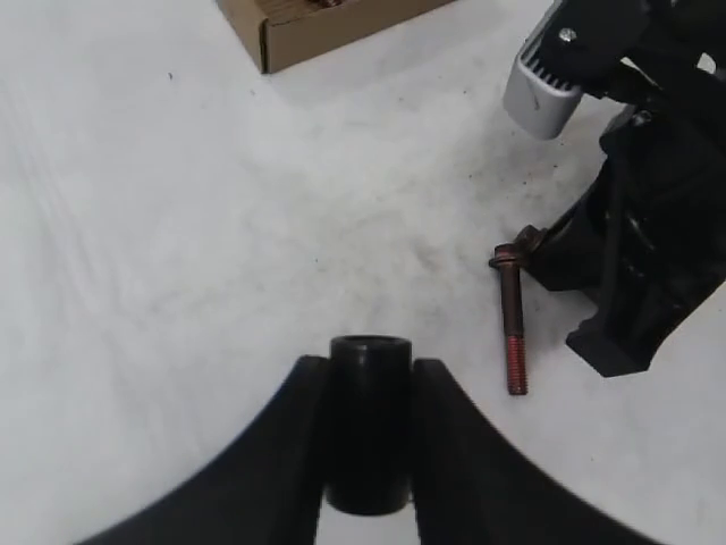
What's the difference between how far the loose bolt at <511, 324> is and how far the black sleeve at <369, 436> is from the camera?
17.0 centimetres
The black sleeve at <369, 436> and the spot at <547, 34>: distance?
14.2 centimetres
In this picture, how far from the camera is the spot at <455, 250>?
29.5 centimetres
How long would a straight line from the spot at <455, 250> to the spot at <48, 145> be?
21.2 centimetres
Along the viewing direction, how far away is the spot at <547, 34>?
18.3 centimetres
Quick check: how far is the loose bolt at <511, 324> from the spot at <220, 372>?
14.1 centimetres
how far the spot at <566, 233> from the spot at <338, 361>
16.9 centimetres
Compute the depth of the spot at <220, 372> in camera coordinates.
25.5 centimetres
